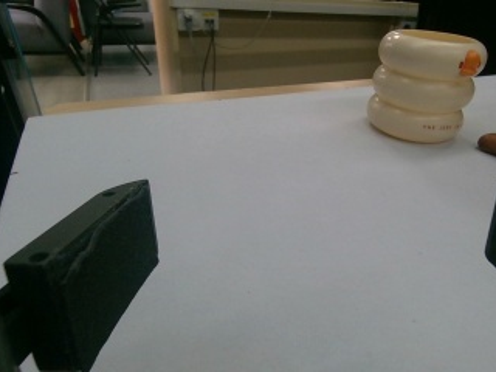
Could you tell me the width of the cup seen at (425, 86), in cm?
9.7 cm
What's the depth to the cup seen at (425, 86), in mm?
321 mm
